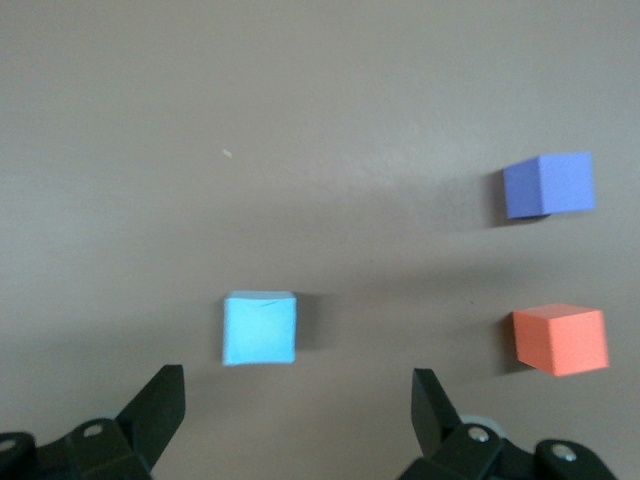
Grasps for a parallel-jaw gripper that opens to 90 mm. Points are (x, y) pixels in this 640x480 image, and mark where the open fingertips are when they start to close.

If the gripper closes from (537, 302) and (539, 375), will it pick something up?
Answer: Yes

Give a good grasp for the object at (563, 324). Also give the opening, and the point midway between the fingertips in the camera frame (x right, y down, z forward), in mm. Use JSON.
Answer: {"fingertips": [[541, 379], [577, 300]], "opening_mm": 88, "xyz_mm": [237, 95, 385]}

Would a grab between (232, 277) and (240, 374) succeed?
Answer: Yes

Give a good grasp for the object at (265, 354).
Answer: [[217, 325], [305, 325]]

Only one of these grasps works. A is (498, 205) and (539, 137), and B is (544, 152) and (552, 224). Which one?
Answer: B

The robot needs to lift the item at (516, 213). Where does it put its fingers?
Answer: [[541, 152], [551, 224]]

